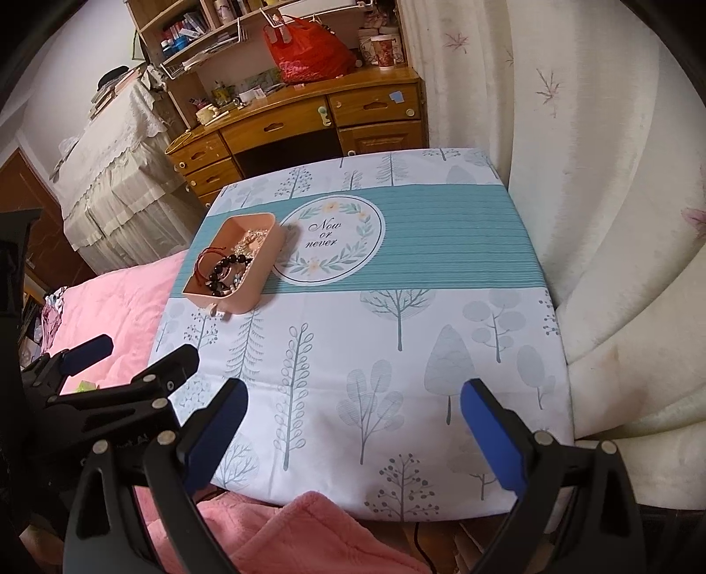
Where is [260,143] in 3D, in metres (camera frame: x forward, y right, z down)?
(0.960, -0.404, -0.684)

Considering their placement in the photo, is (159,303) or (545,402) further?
(159,303)

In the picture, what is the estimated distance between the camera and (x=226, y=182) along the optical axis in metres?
1.132

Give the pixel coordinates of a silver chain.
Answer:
[252, 238]

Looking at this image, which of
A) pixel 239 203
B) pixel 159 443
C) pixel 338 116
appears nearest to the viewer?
pixel 159 443

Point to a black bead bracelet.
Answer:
(220, 269)

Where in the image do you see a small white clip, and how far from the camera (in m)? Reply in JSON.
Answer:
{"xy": [218, 311], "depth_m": 0.405}

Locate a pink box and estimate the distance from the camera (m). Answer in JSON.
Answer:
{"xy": [260, 275], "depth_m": 0.398}

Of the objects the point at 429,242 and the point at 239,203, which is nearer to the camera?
the point at 429,242

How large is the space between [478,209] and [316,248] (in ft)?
0.917

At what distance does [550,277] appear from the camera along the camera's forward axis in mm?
318

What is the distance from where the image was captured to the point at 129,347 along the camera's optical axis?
605 millimetres

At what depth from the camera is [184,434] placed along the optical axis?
6.9 centimetres

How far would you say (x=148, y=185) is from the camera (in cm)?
97.5

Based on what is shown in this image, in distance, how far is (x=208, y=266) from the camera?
42.9cm

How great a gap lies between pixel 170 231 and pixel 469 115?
5.128 feet

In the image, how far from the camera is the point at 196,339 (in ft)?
1.279

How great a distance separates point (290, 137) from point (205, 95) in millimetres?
789

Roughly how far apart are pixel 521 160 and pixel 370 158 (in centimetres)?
32.8

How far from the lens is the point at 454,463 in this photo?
0.235m

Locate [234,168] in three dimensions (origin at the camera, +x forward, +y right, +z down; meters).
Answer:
(1.063, -0.563, -0.635)
